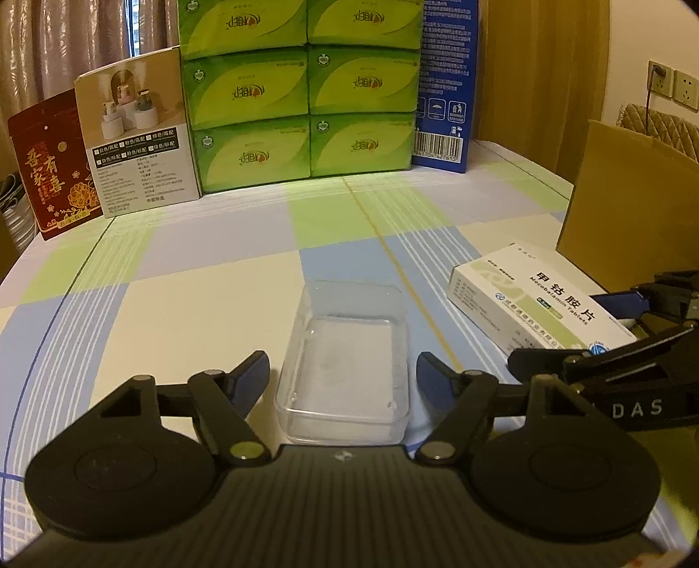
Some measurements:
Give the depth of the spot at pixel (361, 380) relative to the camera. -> 0.162 meters.
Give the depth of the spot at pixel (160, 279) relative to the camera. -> 0.226 meters.
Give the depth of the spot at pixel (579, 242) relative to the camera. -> 0.228 meters.
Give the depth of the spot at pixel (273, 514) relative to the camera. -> 0.043 meters.
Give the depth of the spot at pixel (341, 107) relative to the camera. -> 0.327 meters.
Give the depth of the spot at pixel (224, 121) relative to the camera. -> 0.301 meters.
